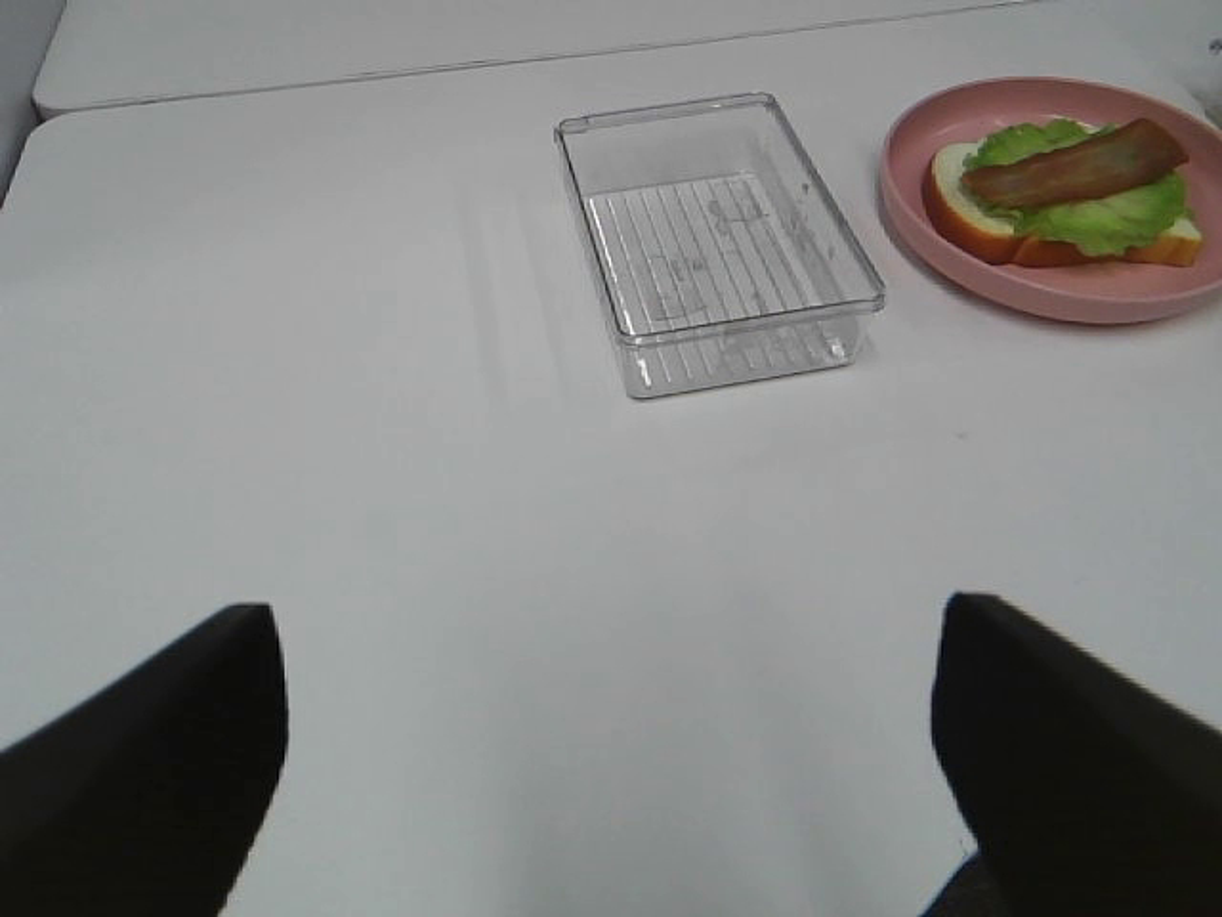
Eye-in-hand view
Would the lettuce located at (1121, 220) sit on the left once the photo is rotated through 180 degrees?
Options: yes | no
yes
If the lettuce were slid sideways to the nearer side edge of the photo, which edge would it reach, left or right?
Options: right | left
right
